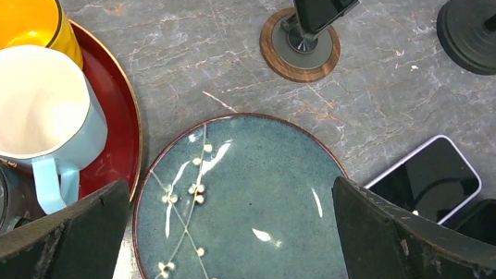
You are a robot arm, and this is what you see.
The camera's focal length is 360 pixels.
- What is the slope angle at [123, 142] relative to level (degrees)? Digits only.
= 19
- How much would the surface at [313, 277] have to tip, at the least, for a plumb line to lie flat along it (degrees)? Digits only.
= 73
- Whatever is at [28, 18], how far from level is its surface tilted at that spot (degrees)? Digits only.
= 86
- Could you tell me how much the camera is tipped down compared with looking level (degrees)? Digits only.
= 72
